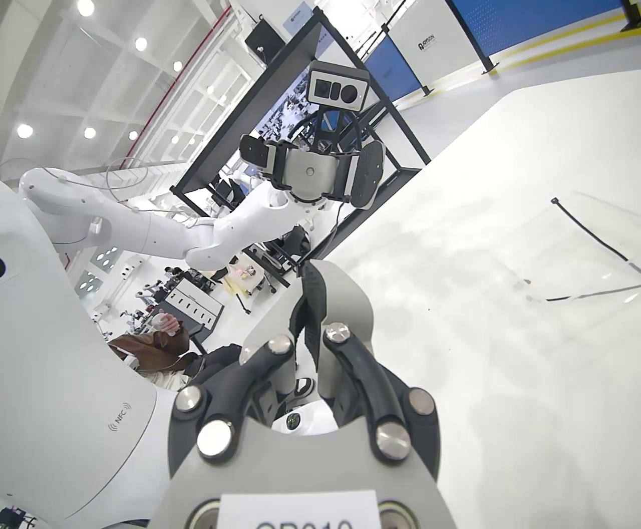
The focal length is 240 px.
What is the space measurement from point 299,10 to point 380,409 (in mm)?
4064

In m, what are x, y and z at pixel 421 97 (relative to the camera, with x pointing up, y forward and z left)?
(2.391, 3.213, -1.590)

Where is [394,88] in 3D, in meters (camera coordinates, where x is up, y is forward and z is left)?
(2.595, 3.325, -1.248)

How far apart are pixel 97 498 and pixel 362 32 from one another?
19.475 feet

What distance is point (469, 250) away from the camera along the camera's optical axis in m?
0.30

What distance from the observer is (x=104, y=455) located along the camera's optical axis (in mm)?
283

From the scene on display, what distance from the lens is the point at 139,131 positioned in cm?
420.0

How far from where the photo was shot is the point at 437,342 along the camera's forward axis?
25.2cm

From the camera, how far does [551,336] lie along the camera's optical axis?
0.18m

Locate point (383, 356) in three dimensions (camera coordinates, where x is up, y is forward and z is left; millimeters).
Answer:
(-106, 291, -89)

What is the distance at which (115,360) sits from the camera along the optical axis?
13.63 inches

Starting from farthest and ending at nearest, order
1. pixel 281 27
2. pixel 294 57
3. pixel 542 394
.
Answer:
pixel 281 27, pixel 294 57, pixel 542 394

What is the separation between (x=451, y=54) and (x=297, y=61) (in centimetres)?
261.8

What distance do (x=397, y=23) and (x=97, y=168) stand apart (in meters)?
4.96

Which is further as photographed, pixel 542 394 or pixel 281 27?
pixel 281 27

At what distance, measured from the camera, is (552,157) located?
291 millimetres

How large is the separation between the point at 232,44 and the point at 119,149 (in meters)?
2.68

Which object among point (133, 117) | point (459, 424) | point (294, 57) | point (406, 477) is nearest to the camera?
point (406, 477)

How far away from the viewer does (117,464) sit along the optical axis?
287 millimetres

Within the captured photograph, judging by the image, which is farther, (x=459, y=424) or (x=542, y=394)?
(x=459, y=424)

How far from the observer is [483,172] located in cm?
37.9

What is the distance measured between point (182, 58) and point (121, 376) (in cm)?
532.2

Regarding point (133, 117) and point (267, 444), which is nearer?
point (267, 444)
